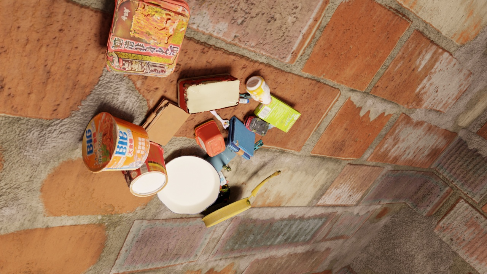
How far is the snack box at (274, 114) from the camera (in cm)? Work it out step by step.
Edges: (259, 103), (292, 125)
True size ≈ 13.5 cm
Size in pixels = √((292 − 259)² + (125 − 103)²) = 40 px
Focal length ≈ 350 px
Distance from the camera = focal length × true size ÷ size in pixels = 350 × 13.5 ÷ 40 = 118.1 cm
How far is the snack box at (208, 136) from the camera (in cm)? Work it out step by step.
Edges: (201, 123), (217, 154)
True size ≈ 10.8 cm
Size in pixels = √((217 − 201)² + (154 − 123)²) = 35 px
Distance from the camera = focal length × true size ÷ size in pixels = 350 × 10.8 ÷ 35 = 108.0 cm
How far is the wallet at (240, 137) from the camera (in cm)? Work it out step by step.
Edges: (232, 116), (248, 159)
True size ≈ 15.1 cm
Size in pixels = √((248 − 232)² + (159 − 116)²) = 46 px
Distance from the camera = focal length × true size ÷ size in pixels = 350 × 15.1 ÷ 46 = 114.9 cm
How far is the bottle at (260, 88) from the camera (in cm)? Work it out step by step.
Edges: (250, 77), (268, 104)
True size ≈ 10.0 cm
Size in pixels = √((268 − 250)² + (104 − 77)²) = 32 px
Distance from the camera = focal length × true size ÷ size in pixels = 350 × 10.0 ÷ 32 = 109.4 cm
